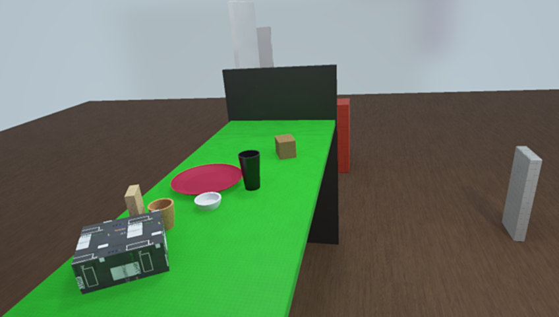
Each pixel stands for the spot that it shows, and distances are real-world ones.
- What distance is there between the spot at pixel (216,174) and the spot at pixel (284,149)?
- 26 centimetres
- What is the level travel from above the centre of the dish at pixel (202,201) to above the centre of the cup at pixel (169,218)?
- 14 centimetres
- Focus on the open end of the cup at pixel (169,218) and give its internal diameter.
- 5 centimetres
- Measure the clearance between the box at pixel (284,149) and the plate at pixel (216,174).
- 17 centimetres
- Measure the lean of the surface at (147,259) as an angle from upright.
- 0 deg
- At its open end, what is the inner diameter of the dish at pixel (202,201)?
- 6 centimetres
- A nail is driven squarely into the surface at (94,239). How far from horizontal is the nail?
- 90 deg
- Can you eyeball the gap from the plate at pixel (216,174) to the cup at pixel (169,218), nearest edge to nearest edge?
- 11 centimetres
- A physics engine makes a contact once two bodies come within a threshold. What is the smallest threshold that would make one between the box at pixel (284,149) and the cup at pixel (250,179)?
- 19 centimetres
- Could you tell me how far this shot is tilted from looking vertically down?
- 68 deg
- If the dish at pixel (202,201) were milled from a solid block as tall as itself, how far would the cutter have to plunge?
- 2 centimetres
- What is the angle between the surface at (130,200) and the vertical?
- 0 deg
